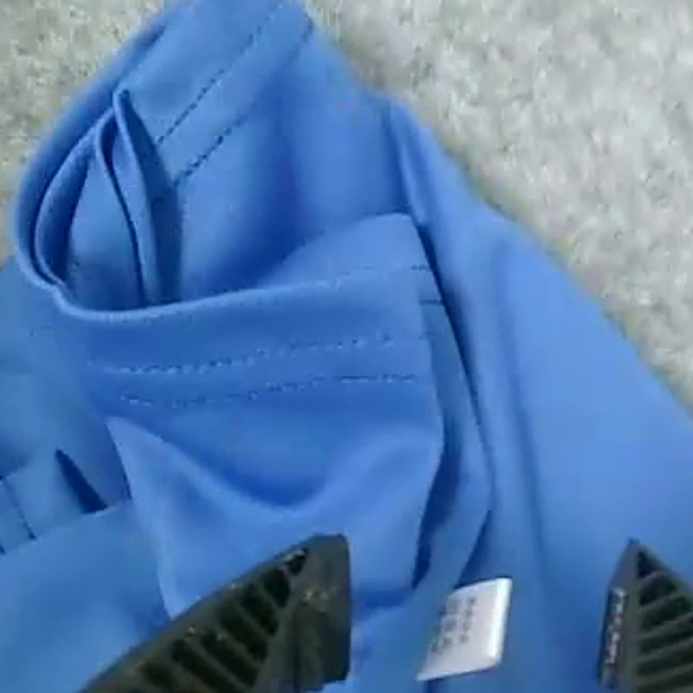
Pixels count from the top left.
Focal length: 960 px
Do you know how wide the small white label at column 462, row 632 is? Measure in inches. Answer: 0.5 in.
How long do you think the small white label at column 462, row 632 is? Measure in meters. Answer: 0.019 m.
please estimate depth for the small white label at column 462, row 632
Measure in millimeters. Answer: 176 mm.
